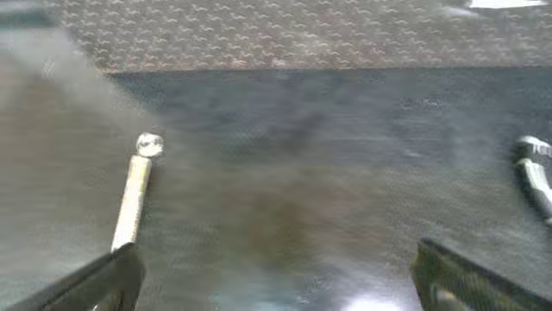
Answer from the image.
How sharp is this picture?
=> Blurry, with visible motion blur.
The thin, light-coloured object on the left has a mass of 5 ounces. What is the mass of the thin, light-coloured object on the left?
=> Its mass is 5 ounces.
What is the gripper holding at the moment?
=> The gripper doesn't appear to be holding anything.
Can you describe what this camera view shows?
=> A dark, slightly shiny surface fills most of the view, with a grey-brown patterned strip along the top. A thin, light-coloured object with a rounded shiny end lies on the left, and a curved black and silver object is partly visible at the right edge. Two dark gripper fingers reach in from the bottom corners.
For my depth test, please say which of pixel x=164, y=26 and pixel x=103, y=189 is the farther object.
=> pixel x=103, y=189
what is distance between the point at x=132, y=205 and pixel x=195, y=284
[mm] Just the number.
=> 116
